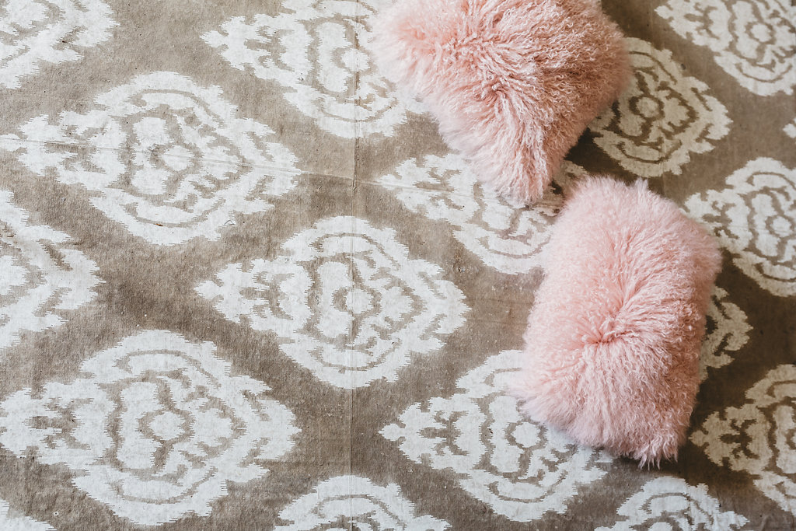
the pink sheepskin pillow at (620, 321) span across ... 1.0 feet
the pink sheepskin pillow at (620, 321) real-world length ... 1.6 feet
